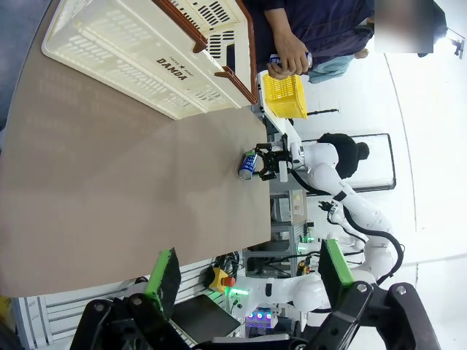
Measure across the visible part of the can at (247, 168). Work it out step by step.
Actual size ≈ 10.3 cm
Opposite edges: (244, 178), (252, 153)
Apparent size = sqrt((252 - 244)^2 + (178 - 153)^2) = 26 px
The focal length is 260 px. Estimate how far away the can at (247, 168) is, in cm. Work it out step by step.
Depth = focal length * actual size / apparent size = 260 * 10.3 / 26 = 103.0 cm
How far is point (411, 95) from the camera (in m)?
4.074
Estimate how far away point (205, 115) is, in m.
0.764
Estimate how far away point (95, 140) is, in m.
0.397
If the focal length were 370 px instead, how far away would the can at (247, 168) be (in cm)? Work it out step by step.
Depth = focal length * actual size / apparent size = 370 * 10.3 / 26 = 146.6 cm
